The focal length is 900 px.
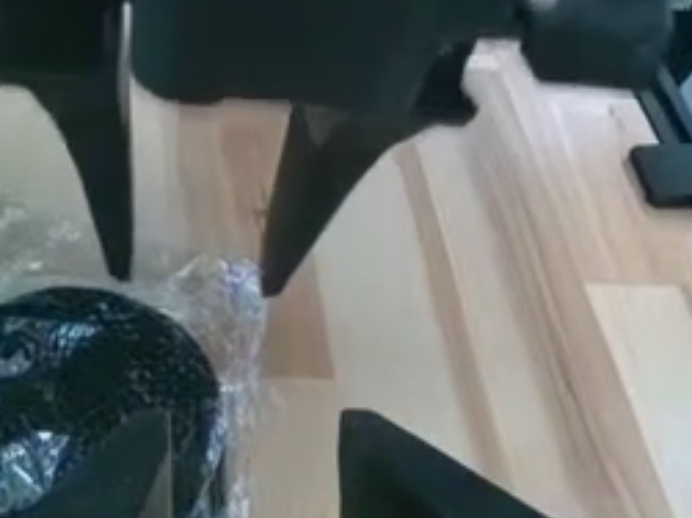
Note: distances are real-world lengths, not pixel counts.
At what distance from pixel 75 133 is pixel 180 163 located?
0.264ft

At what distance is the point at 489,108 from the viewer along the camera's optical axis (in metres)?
0.34

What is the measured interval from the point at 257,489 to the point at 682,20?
0.53 metres

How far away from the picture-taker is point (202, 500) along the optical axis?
0.21m

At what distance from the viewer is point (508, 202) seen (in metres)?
0.32

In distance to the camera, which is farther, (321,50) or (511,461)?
(511,461)

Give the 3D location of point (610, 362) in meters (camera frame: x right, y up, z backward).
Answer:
(0.077, -0.031, -0.283)

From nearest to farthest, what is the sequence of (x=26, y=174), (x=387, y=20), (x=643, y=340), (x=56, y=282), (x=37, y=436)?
(x=387, y=20) → (x=37, y=436) → (x=56, y=282) → (x=26, y=174) → (x=643, y=340)

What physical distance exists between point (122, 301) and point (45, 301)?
0.070 ft

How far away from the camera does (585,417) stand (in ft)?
0.87

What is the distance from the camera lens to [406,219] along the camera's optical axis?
0.973ft

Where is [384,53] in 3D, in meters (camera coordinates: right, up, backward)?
(0.005, 0.031, -0.142)

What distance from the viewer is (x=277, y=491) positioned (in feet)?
0.73

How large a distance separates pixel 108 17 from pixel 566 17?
0.10 m

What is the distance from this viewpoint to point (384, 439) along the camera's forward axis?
0.10 meters

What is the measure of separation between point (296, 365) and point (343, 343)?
17mm

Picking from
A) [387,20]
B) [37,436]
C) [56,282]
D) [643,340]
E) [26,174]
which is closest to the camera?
[387,20]

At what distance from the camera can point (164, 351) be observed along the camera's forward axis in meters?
0.23

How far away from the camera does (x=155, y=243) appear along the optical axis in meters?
0.26

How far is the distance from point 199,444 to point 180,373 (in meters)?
0.02

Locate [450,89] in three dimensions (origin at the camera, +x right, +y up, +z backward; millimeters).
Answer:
(22, 37, -205)

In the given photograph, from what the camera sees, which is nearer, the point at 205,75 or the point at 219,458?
the point at 205,75

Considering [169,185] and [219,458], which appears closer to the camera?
[219,458]
